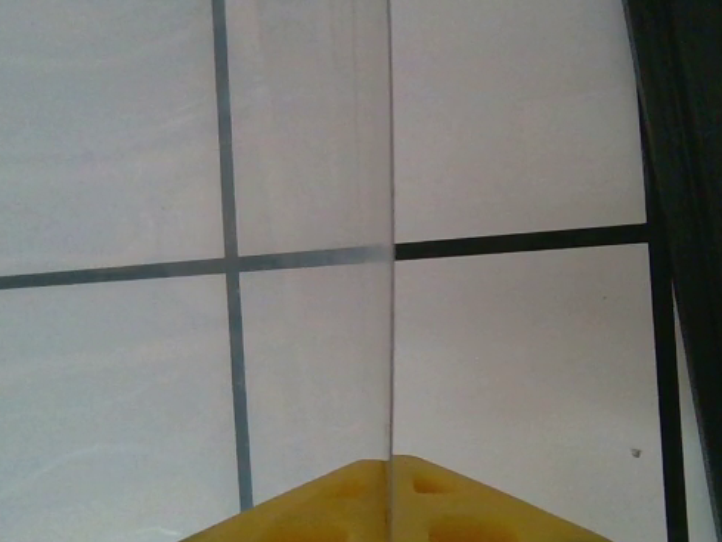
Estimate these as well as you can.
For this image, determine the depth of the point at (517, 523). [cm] Around 6.8 cm.
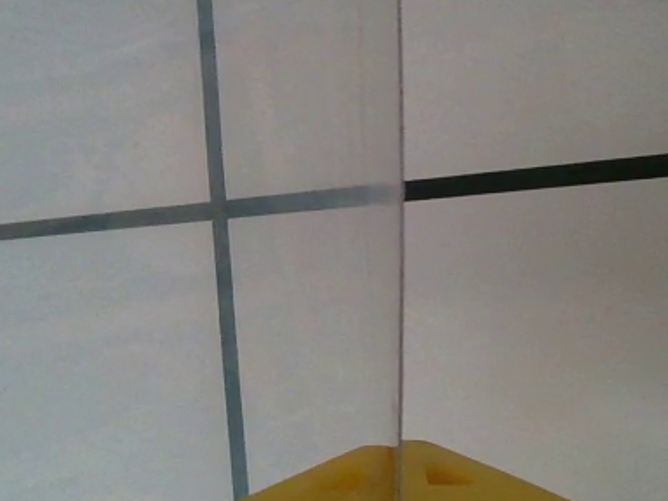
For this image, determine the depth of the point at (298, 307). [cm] Around 14.3 cm.
